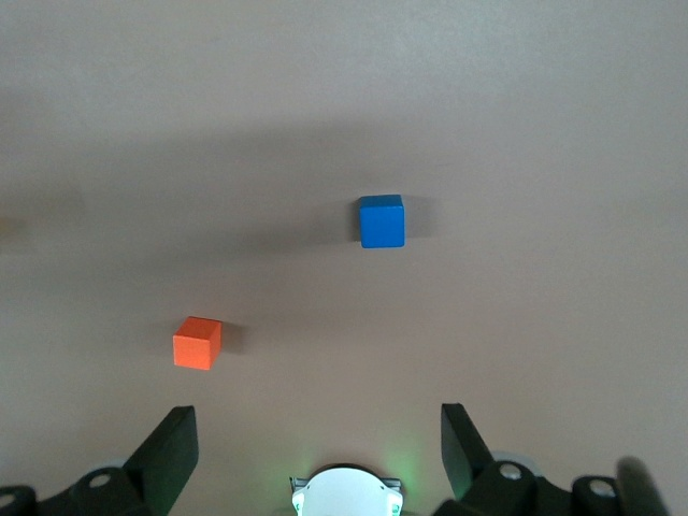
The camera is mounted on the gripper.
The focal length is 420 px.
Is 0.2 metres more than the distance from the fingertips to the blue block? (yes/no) no
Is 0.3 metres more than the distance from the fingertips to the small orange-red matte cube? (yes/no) no
